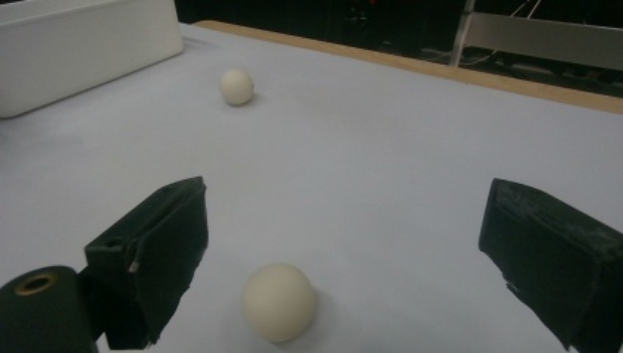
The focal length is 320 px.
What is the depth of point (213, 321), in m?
0.188
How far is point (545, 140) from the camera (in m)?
0.316
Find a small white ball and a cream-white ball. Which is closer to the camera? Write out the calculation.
Small white ball: pixel (237, 83), depth ≈ 36.4 cm
Cream-white ball: pixel (278, 296), depth ≈ 16.2 cm
Comparison: 16.2 < 36.4
Closer to the camera: cream-white ball
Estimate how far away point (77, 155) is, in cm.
31.5
